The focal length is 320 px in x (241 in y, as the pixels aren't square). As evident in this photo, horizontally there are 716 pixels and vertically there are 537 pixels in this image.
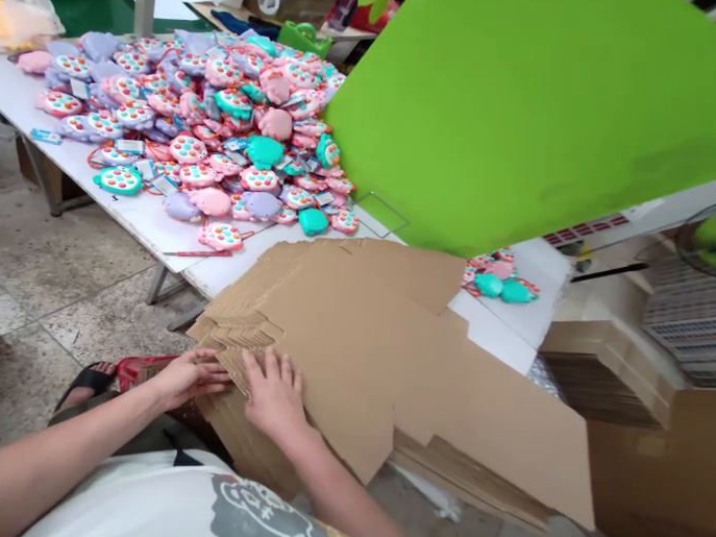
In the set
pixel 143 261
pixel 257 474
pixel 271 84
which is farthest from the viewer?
pixel 143 261

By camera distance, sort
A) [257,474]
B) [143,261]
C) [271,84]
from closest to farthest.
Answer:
[257,474] → [271,84] → [143,261]

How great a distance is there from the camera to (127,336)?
102.8 cm

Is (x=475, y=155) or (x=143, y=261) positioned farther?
(x=143, y=261)

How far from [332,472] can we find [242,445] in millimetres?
192

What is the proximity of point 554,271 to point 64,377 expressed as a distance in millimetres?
1771

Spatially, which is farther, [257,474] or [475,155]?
[475,155]

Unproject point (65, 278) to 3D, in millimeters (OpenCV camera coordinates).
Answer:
(-1102, 50, 965)

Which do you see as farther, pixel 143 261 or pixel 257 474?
pixel 143 261

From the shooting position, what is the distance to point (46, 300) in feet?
2.99

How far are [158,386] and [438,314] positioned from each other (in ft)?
2.19

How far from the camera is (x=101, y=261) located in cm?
107.6

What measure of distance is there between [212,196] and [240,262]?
19.7cm

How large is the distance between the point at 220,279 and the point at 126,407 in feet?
1.13

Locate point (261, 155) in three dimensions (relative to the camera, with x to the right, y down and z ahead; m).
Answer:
(-0.212, -0.335, 0.689)

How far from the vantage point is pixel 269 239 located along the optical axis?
2.382ft

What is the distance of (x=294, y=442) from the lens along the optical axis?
0.38 metres

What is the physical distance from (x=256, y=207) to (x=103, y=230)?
94.8 cm

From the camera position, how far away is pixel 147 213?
0.57 metres

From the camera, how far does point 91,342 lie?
94.1 cm

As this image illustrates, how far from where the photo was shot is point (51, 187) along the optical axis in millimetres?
866

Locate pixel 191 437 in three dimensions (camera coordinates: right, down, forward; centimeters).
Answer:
(-24.2, 33.7, 43.2)

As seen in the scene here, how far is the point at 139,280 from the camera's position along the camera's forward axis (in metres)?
1.12
